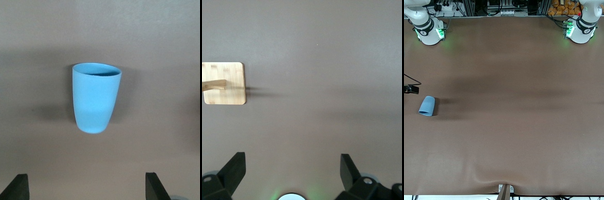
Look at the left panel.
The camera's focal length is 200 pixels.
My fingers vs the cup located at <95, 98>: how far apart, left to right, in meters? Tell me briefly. Something like 0.004m right.
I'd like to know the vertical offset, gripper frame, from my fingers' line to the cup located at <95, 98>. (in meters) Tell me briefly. Roughly 0.053m up.
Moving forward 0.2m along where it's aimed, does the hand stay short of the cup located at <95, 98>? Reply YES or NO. NO.
